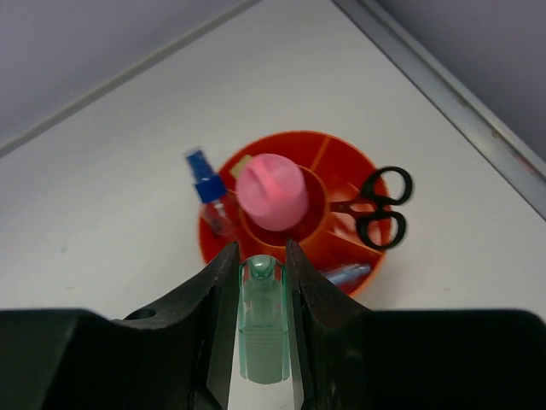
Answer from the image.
Q: Report the depth value at the spot at x=159, y=89.
A. 0.45 meters
B. 0.21 meters
C. 2.11 meters
D. 0.98 meters
A: A
Q: Between the spot at x=289, y=213 and the spot at x=488, y=254, what's closest to the camera?
A. the spot at x=488, y=254
B. the spot at x=289, y=213
A: B
Q: Compared with the spot at x=164, y=251, is the spot at x=258, y=184 farther from the camera?
A. No
B. Yes
A: A
